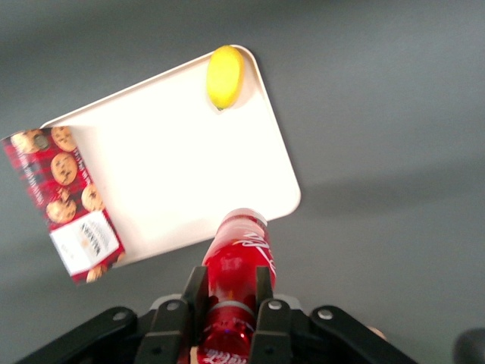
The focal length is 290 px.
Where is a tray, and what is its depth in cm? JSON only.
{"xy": [174, 162], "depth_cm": 45.4}
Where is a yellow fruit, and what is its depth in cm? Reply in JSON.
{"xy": [226, 64], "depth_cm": 37.0}
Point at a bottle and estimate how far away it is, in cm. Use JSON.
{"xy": [239, 249], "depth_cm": 17.8}
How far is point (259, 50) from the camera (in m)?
0.41
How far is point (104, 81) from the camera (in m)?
0.43
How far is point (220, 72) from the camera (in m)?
0.37
